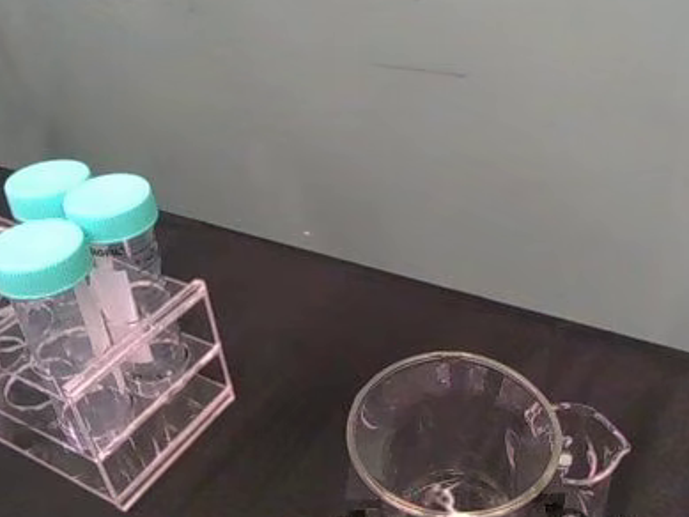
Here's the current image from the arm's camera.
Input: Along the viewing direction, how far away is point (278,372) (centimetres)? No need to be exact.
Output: 37 cm.
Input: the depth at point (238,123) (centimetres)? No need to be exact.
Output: 95 cm.
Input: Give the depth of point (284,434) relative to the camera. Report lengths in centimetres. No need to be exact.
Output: 34 cm.
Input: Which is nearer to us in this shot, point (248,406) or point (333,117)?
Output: Point (248,406).
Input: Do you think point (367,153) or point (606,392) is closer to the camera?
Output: Point (606,392).
